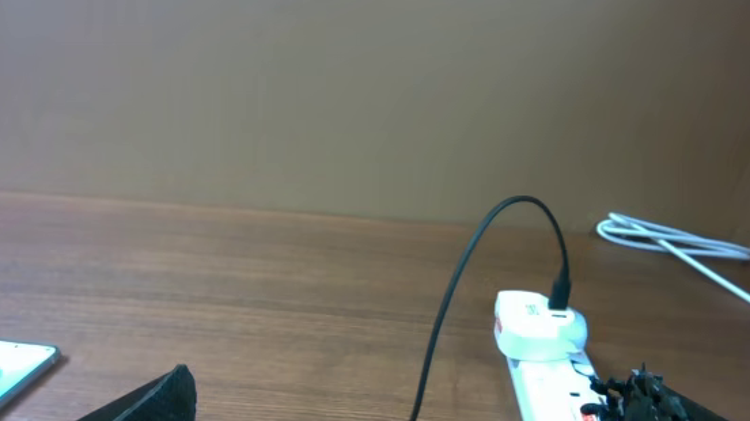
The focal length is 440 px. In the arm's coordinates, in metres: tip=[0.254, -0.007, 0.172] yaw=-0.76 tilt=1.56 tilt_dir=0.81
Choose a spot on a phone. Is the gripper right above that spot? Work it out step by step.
Phone: at (12, 361)
Spot straight below the gripper: below the picture
Gap right in the picture ≈ -0.276 m
Gap up in the picture ≈ 0.173 m
Picture right, in the arm's axes = (cos(yaw), sin(yaw)) = (cos(-0.76), sin(-0.76)) = (0.725, -0.689)
Picture up, in the arm's axes = (-sin(yaw), cos(yaw)) = (0.689, 0.725)
Move = gap right × picture right + gap up × picture up = -0.276 × (0.725, -0.689) + 0.173 × (0.689, 0.725) = (-0.081, 0.316) m
Goal = tip + move = (0.254, -0.007) + (-0.081, 0.316) = (0.173, 0.309) m
Distance to move = √((-0.081)² + 0.316²) = 0.326 m
Lined up (within 0.02 m)? 0.326 ≥ 0.02, so no
